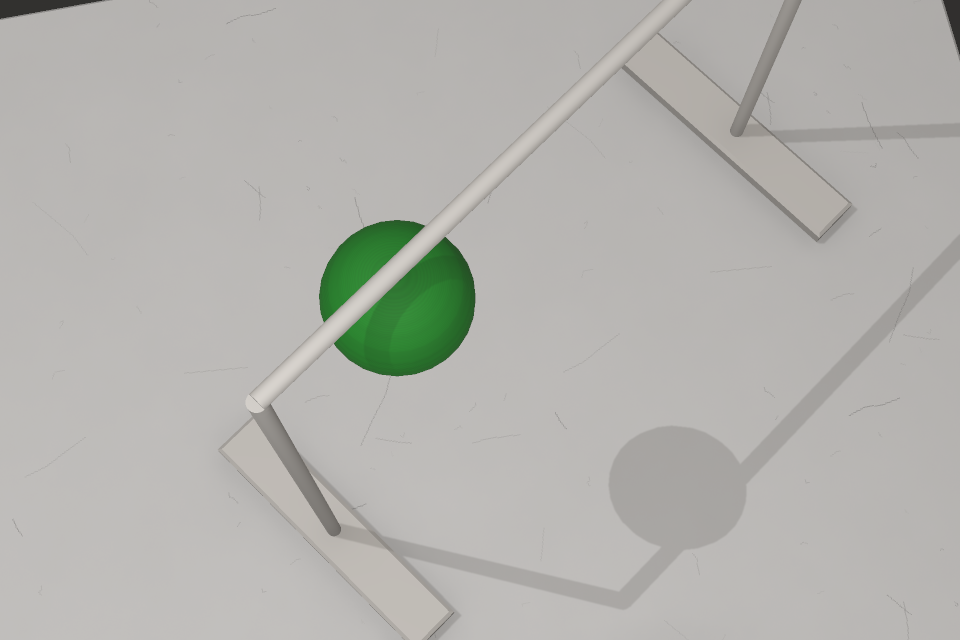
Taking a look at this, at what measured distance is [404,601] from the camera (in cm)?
87.9

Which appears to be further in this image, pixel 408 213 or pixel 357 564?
pixel 408 213

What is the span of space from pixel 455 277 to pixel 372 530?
32.4cm

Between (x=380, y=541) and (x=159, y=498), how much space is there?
0.427 feet

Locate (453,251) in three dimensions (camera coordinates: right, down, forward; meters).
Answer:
(-0.010, -0.026, 0.609)

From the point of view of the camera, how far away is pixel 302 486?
2.366ft

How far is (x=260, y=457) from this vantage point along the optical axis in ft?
2.952

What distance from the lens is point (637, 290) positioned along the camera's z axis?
3.083 feet

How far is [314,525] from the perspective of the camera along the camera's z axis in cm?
89.0

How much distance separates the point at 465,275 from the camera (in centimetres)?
60.8

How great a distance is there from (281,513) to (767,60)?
1.200 feet

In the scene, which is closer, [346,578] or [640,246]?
[346,578]

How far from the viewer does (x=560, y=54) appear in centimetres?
97.9

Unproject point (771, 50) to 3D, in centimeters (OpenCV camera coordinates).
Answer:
(15.4, -14.2, 83.6)

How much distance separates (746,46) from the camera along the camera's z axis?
982mm

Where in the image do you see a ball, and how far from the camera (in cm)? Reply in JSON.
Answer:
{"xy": [408, 309], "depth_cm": 59.0}

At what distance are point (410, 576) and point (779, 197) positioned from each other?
312 mm

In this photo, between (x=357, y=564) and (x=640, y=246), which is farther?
(x=640, y=246)
